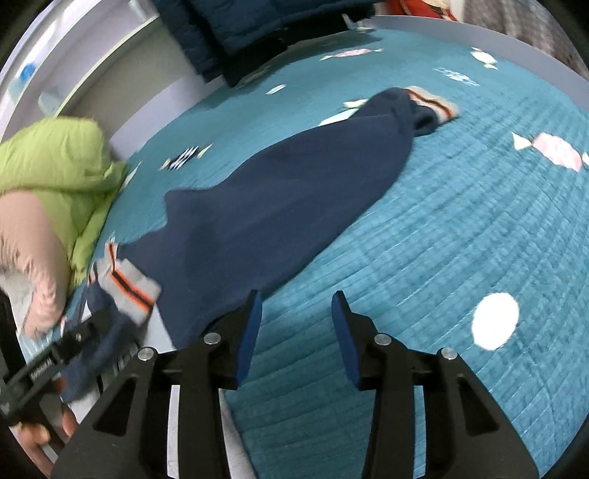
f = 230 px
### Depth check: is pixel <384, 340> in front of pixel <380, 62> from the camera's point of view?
yes

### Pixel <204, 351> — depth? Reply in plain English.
Close to 2.7 inches.

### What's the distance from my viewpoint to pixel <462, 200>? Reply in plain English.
Maybe 5.7 inches.

